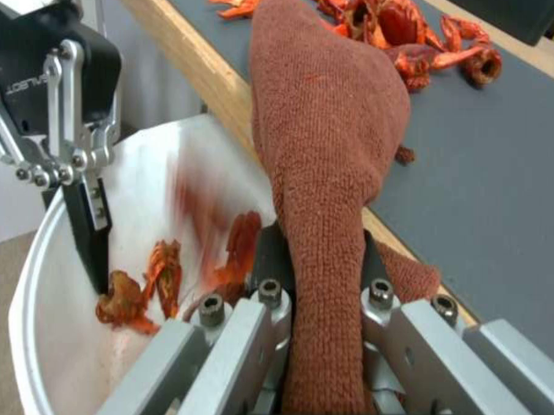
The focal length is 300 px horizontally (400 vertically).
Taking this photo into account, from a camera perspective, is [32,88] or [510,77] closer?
[32,88]

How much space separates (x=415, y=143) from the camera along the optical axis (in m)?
0.223

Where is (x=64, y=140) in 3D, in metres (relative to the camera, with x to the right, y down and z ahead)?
(-0.128, -0.030, 0.180)

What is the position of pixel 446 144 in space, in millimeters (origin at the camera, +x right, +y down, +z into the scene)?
(131, -37, 229)

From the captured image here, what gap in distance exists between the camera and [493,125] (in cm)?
25.9

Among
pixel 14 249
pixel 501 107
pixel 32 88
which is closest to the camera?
pixel 32 88

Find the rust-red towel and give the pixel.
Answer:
(328, 131)

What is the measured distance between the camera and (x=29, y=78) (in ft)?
0.576

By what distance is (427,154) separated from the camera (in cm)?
21.7

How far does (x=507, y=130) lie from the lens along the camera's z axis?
0.848 ft

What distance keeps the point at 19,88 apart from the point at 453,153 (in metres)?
0.290

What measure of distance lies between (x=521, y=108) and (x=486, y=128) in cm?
7.1

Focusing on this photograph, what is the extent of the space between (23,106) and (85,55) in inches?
1.84

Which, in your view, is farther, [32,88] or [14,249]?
[14,249]

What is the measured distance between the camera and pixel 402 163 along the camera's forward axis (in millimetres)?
205

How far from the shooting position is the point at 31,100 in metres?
0.180

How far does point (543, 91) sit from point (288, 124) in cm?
35.5

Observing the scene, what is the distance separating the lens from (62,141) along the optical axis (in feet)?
0.591
